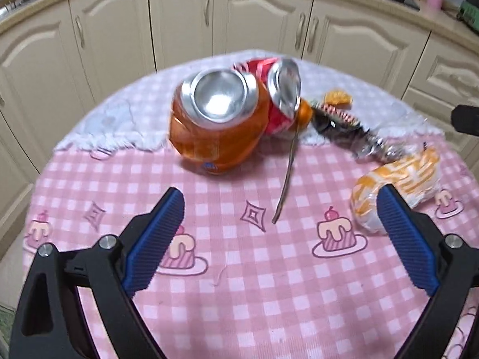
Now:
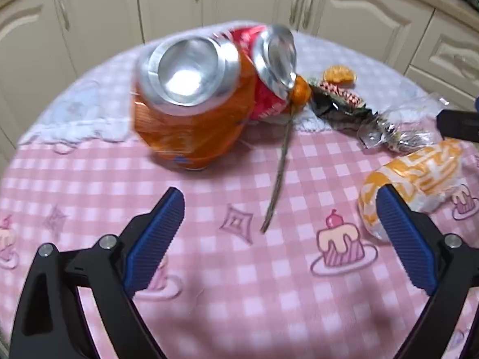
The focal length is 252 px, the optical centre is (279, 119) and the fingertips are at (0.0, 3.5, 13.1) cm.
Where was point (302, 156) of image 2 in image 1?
[305, 164]
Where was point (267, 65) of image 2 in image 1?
[278, 91]
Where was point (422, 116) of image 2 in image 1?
[410, 132]
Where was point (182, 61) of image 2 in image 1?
[215, 88]
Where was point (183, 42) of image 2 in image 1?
[214, 73]
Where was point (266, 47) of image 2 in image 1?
[277, 76]
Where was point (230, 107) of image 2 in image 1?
[250, 124]
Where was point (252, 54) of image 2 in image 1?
[267, 82]
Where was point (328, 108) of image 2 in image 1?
[327, 126]
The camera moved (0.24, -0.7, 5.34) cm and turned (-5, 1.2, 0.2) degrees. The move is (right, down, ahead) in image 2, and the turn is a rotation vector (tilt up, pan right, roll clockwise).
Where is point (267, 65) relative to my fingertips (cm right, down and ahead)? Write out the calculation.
In image 1: (278, 91)
Lens distortion: small
With the camera's turn undone = (278, 91) rotated by (5, -1.2, -0.2) degrees = (273, 68)
Parallax in x = 273 - 267 = 6 px, too small to triangulate
Estimated depth ≈ 18.2 cm
Right of the camera = (x - centre x) · depth / focal length = (267 - 279) · 18.2 / 252 = -0.9 cm
Down from the camera = (y - centre y) · depth / focal length = (65 - 119) · 18.2 / 252 = -3.9 cm
Offset = (right, down, depth) - fingertips = (-0.9, -3.9, 18.2) - (0.0, 3.5, 13.1) = (-0.9, -7.4, 5.1) cm
Is that point where the fingertips would close? no
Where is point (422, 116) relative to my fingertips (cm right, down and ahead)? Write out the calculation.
In image 1: (410, 132)
Lens distortion: too large to triangulate
Estimated depth ≈ 28.5 cm
Right of the camera ≈ 18.3 cm
Down from the camera ≈ -0.4 cm
Offset = (right, down, depth) - fingertips = (18.3, -0.4, 28.5) - (0.0, 3.5, 13.1) = (18.3, -3.9, 15.4) cm
Is that point where the fingertips would close? no
